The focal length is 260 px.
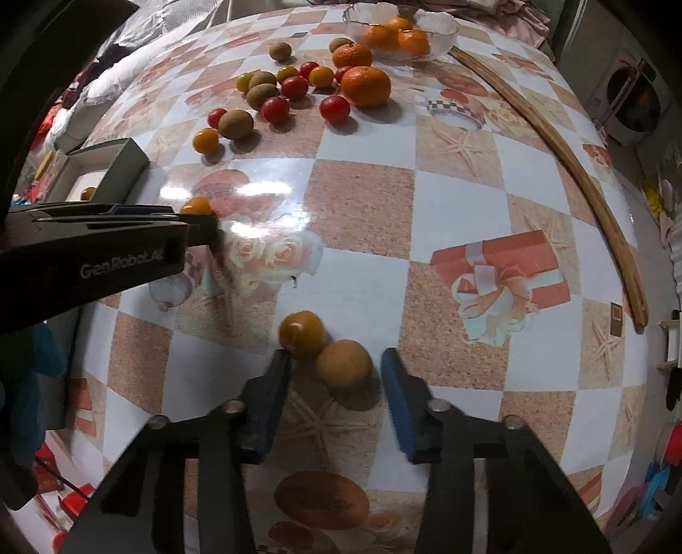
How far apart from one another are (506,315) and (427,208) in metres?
0.08

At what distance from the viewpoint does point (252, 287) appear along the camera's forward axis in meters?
0.14

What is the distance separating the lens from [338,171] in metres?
0.15

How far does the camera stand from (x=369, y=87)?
14.4 cm

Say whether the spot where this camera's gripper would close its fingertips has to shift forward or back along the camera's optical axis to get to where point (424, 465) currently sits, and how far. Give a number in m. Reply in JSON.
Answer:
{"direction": "back", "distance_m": 0.019}

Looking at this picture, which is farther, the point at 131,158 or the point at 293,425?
the point at 131,158

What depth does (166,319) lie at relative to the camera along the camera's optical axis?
0.14 metres

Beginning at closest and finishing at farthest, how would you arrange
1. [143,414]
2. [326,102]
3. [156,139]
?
[143,414], [326,102], [156,139]

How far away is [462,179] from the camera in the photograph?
0.15 metres

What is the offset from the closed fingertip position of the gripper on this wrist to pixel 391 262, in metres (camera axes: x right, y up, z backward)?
(0.029, 0.052, -0.008)

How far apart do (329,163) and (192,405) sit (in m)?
0.17

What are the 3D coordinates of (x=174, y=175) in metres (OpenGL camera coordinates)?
(-0.132, 0.095, -0.172)

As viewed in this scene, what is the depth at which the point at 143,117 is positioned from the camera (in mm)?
212

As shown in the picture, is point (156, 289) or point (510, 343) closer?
point (510, 343)

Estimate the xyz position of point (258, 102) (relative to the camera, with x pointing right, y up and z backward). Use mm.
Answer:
(-61, 150, -163)

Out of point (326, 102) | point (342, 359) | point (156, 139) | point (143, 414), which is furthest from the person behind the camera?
point (156, 139)

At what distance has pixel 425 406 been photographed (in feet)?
0.25

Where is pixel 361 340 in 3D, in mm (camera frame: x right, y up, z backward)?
(14, -25, -129)

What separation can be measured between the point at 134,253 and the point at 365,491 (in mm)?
149

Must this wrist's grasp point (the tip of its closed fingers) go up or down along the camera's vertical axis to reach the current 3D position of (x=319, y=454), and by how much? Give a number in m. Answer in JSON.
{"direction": "down", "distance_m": 0.049}

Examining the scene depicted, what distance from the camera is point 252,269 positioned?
144 mm

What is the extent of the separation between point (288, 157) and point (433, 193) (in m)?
0.10

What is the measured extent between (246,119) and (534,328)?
0.778ft

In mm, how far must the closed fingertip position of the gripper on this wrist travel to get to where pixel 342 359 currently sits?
23

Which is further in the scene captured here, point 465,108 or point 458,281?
point 465,108

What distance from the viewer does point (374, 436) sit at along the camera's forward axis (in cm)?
11.7

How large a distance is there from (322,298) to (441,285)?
2.52 inches
